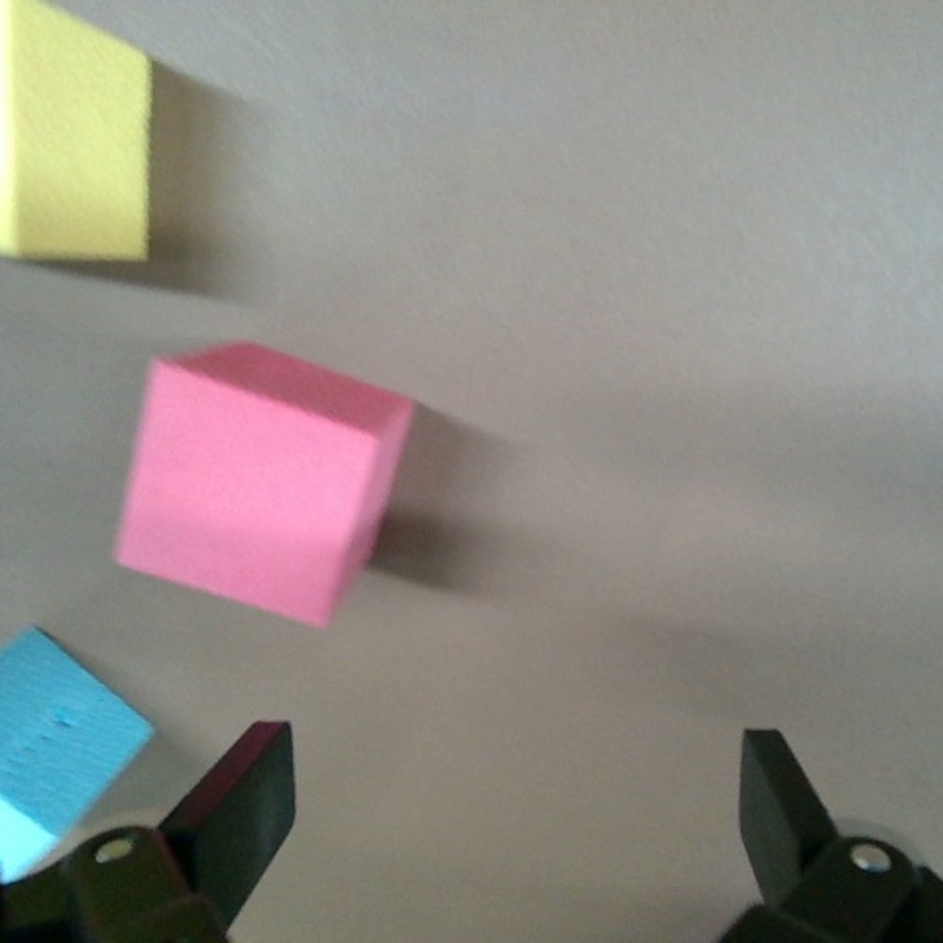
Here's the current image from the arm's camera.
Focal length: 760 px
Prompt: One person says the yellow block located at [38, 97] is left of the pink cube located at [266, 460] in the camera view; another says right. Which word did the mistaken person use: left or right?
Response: Right.

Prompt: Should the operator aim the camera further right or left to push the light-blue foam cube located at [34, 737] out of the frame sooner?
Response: Right.

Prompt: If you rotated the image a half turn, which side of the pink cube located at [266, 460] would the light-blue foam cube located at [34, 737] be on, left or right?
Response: Right.

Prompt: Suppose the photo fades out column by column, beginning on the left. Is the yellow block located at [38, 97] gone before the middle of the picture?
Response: Yes.

